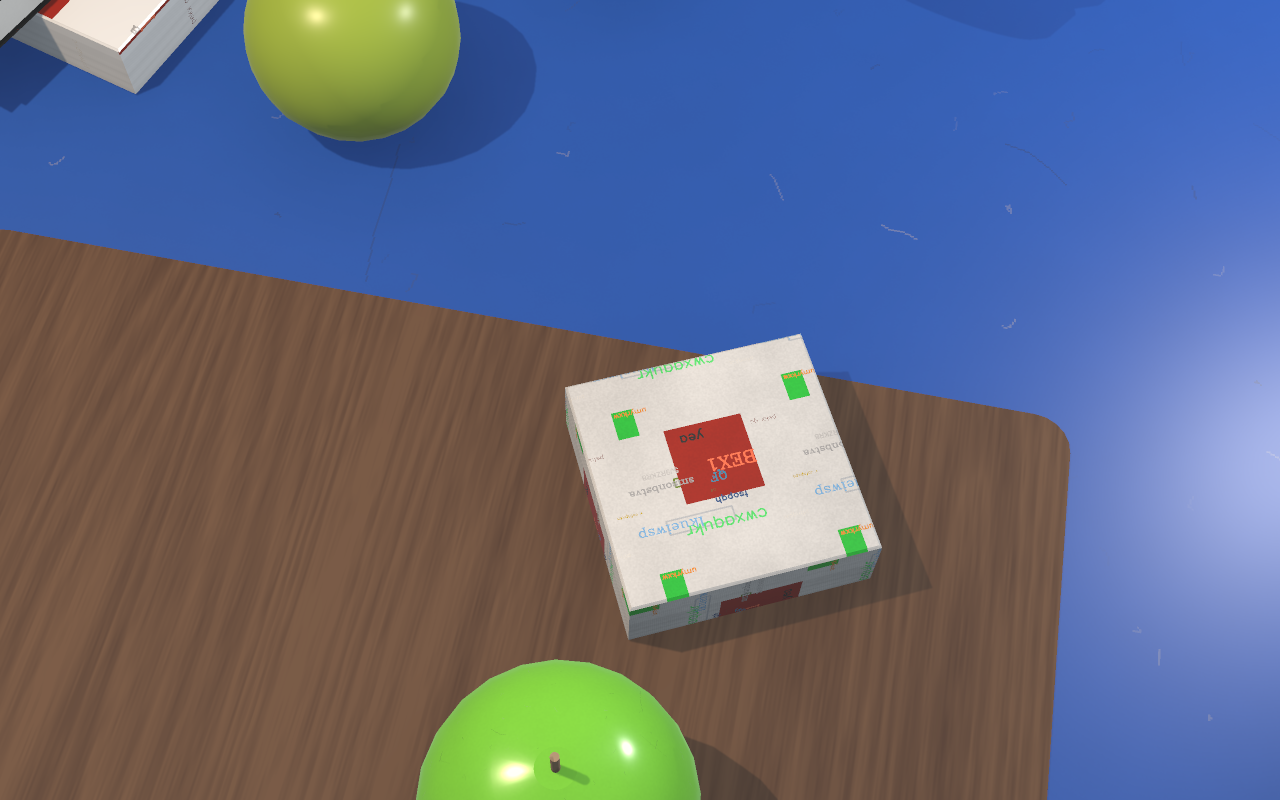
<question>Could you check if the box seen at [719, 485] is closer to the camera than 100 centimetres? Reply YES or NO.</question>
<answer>YES.</answer>
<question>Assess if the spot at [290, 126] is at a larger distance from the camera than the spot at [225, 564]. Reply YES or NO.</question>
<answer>YES.</answer>
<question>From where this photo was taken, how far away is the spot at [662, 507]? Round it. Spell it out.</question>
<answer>Forty-eight centimetres.</answer>
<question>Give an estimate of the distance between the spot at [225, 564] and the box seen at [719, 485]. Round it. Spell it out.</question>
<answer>Sixteen centimetres.</answer>
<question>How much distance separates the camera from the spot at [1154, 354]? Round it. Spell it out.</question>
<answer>Fifty-five centimetres.</answer>
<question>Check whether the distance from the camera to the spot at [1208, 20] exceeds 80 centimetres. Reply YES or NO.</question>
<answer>NO.</answer>
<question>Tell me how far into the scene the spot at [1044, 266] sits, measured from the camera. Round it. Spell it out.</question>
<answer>Fifty-six centimetres.</answer>
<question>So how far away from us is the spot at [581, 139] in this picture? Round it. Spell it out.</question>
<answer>Fifty-nine centimetres.</answer>
